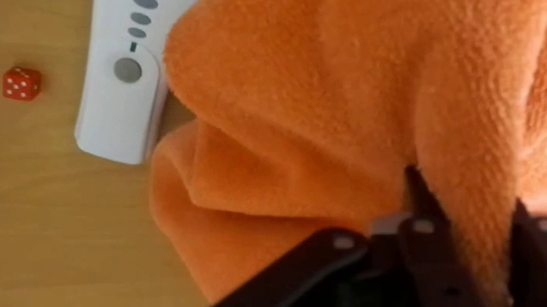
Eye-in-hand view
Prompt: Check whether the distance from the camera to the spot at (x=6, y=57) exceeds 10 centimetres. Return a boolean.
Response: true

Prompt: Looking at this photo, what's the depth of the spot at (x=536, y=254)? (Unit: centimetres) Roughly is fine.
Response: In this image, the depth of the spot at (x=536, y=254) is roughly 11 centimetres.

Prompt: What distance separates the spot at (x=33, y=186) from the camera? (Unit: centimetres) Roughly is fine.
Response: In this image, the depth of the spot at (x=33, y=186) is roughly 41 centimetres.

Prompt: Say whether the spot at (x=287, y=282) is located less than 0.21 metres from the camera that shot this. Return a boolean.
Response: true

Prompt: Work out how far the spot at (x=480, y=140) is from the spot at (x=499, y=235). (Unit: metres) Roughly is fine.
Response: Taking depth into account, the spot at (x=480, y=140) and the spot at (x=499, y=235) are 0.02 metres apart.

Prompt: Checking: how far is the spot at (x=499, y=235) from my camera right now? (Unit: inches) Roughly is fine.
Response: From the viewpoint of this photo, the spot at (x=499, y=235) is 5 inches away.

